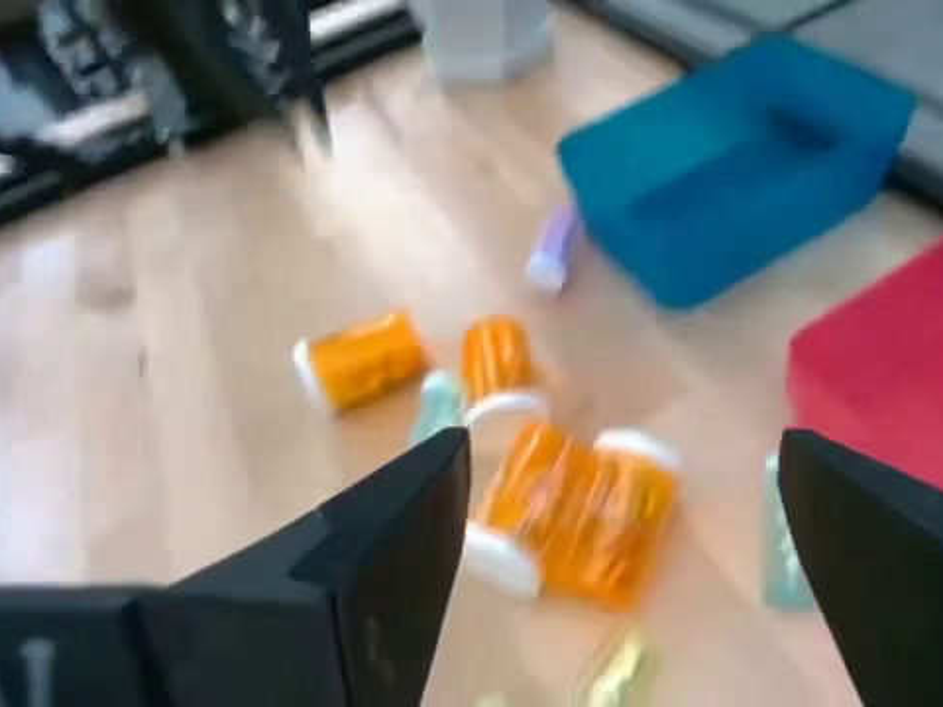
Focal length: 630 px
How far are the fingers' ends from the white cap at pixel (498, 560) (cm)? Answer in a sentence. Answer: Measured at the fingertips, my distance to the white cap at pixel (498, 560) is 19.7 cm.
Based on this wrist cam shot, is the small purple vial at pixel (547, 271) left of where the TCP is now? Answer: Yes
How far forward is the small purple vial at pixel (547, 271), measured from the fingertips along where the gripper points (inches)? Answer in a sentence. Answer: Looking down the gripper's axis, the fingertips are behind the small purple vial at pixel (547, 271) by 11.9 in.
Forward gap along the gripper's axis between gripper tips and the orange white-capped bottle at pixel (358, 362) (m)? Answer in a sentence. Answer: In the pointing direction, the distance still to close between the jaws and the orange white-capped bottle at pixel (358, 362) is 0.242 m.
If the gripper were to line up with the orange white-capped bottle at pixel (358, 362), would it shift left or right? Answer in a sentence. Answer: Relative to the gripper, the orange white-capped bottle at pixel (358, 362) is on the left.
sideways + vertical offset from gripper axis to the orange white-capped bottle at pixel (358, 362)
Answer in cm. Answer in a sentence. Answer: It's 12.9 cm to the left and 7.8 cm down in the gripper's frame.
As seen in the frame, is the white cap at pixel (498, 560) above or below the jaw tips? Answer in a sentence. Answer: In the frame, the white cap at pixel (498, 560) is below the jaw tips.
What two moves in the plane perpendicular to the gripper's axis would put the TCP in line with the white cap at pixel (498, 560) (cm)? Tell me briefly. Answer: Go 4.0 cm to the left and 13.4 cm down.
